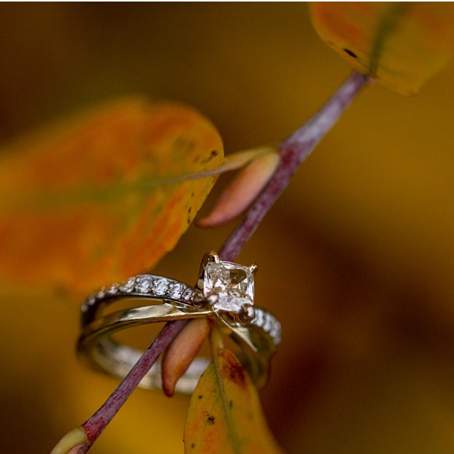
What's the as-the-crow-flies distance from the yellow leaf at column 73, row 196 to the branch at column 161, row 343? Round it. Around 2 centimetres
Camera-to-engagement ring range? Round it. Around 10 centimetres
